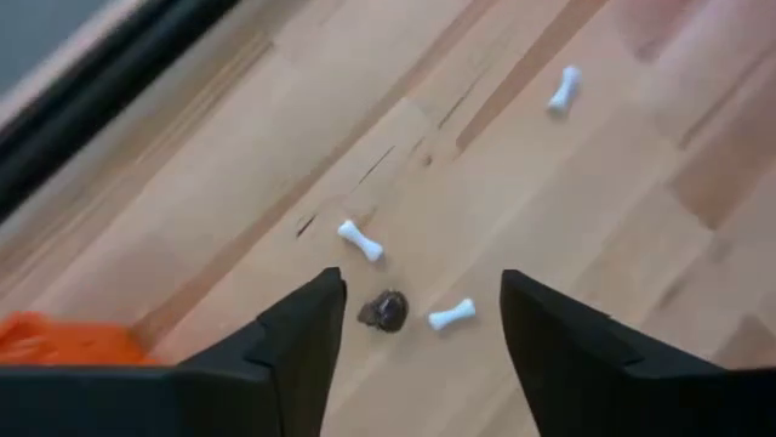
- The gripper tips — how far from the dark brown trinket?
- 8.9 cm
